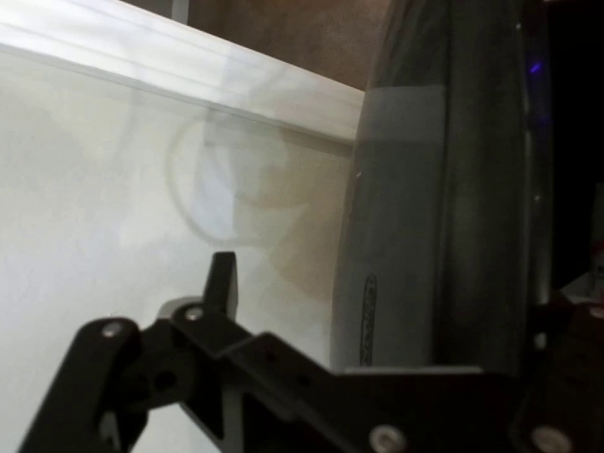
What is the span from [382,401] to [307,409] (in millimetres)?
17

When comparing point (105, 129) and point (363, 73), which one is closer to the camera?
point (105, 129)

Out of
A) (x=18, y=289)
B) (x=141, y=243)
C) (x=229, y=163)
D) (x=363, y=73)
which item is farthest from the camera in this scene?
(x=363, y=73)

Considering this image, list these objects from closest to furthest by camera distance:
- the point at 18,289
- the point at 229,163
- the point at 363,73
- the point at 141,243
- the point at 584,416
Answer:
1. the point at 584,416
2. the point at 18,289
3. the point at 141,243
4. the point at 229,163
5. the point at 363,73

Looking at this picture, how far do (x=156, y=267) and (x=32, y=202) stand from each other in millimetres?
97

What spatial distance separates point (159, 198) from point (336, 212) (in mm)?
183

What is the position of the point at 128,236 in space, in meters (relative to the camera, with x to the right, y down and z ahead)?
(-0.128, 0.008, 0.335)

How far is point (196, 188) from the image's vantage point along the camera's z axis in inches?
14.59

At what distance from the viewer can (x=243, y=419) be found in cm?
9.7

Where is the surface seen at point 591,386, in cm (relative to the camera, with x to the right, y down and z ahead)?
(5.2, 2.9, 8.7)

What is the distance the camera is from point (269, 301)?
41.3cm

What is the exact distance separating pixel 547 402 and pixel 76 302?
305mm

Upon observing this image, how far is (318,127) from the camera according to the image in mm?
445

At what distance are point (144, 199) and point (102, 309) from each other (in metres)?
0.085

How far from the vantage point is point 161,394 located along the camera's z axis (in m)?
0.112

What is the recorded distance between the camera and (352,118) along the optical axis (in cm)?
46.9

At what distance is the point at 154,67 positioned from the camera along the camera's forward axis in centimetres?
34.9

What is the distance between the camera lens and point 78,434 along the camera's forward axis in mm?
75

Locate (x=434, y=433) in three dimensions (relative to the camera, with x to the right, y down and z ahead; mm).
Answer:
(23, 36, 82)

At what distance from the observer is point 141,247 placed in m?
0.340

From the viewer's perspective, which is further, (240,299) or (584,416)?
(240,299)

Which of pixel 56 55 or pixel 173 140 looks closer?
pixel 56 55

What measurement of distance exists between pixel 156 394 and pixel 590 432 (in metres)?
0.089
